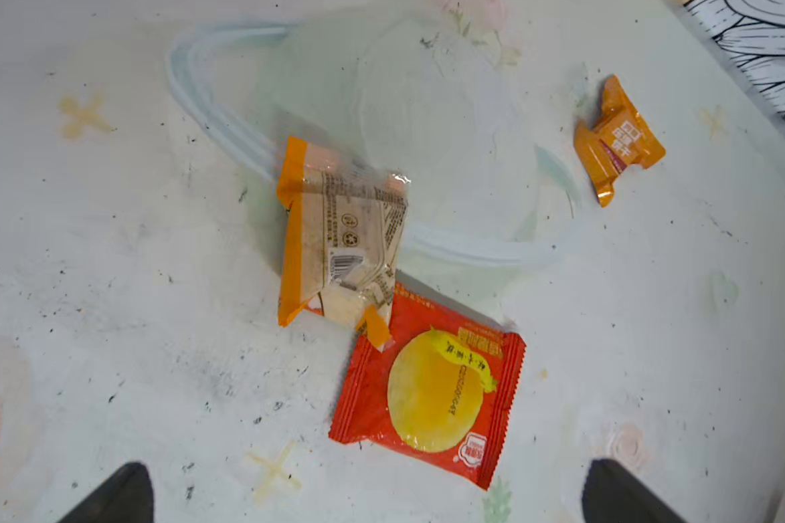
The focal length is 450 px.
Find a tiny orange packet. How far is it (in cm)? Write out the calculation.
Location: (622, 143)
Edges: (580, 159), (642, 118)
Apparent size = sqrt((642 - 580)^2 + (159 - 118)^2) = 74 px
Physical size ≈ 5.4 cm
Distance from the camera = focal length * physical size / apparent size = 450 * 5.4 / 74 = 32.8 cm
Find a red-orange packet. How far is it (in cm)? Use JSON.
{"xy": [425, 400], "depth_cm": 24.1}
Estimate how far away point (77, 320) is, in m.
0.20
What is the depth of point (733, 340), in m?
0.37
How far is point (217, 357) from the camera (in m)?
0.22
